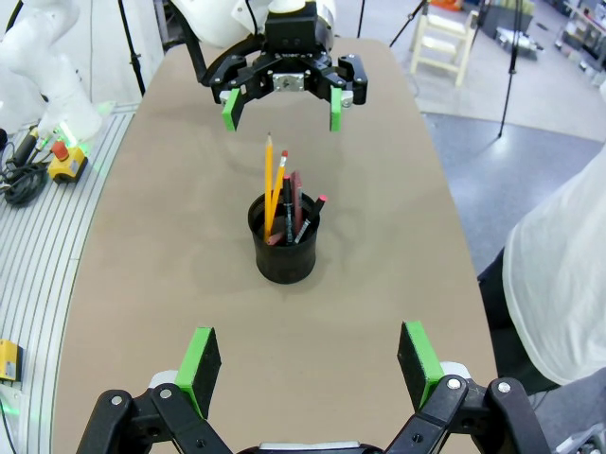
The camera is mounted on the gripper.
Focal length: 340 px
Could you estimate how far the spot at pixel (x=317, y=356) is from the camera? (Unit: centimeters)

The spot at pixel (x=317, y=356) sits about 40.3 cm away.

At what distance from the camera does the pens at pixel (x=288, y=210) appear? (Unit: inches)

The camera is 16.2 in from the pens at pixel (x=288, y=210).

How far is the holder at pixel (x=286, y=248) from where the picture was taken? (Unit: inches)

15.0 in from the camera.

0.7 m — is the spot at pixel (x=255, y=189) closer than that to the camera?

Yes.

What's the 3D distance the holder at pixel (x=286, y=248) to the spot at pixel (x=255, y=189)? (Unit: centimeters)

~19.0 cm

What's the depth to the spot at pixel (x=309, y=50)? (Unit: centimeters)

I'd estimate 33.6 cm.

